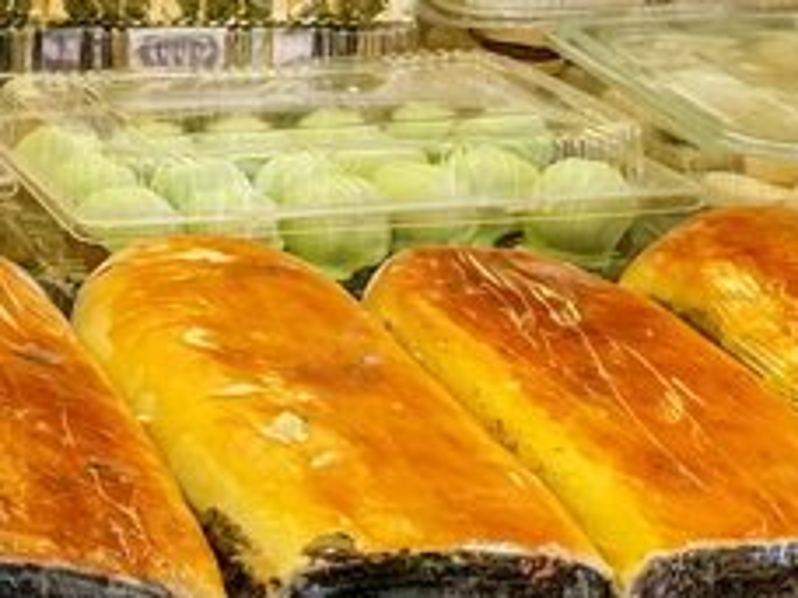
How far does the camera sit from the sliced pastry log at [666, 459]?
107.7 cm
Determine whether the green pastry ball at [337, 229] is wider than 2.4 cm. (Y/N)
Y
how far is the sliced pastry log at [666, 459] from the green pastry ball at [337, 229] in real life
26.2 cm
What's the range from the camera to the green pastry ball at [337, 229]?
130.0 cm
